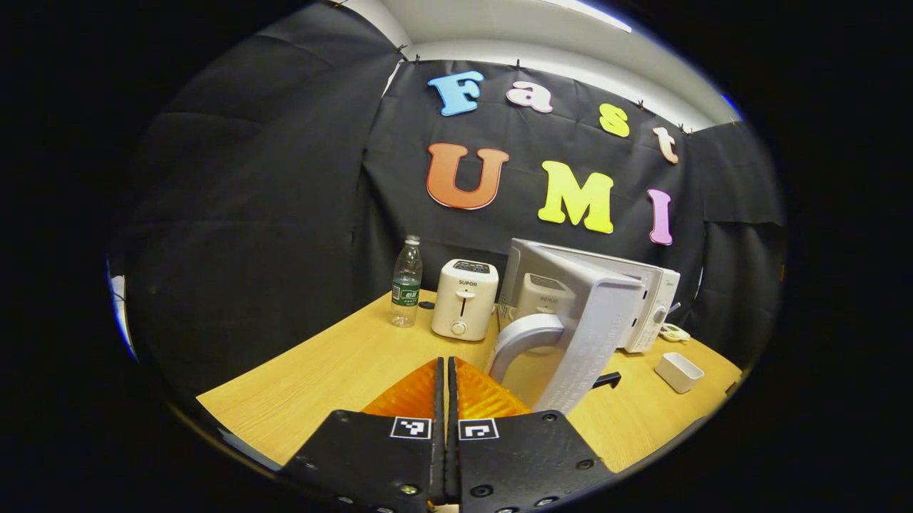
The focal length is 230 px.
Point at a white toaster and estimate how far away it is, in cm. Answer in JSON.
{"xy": [467, 283], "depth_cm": 42.2}
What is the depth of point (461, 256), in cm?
84.2
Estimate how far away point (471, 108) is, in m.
0.796
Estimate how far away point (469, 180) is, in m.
0.822
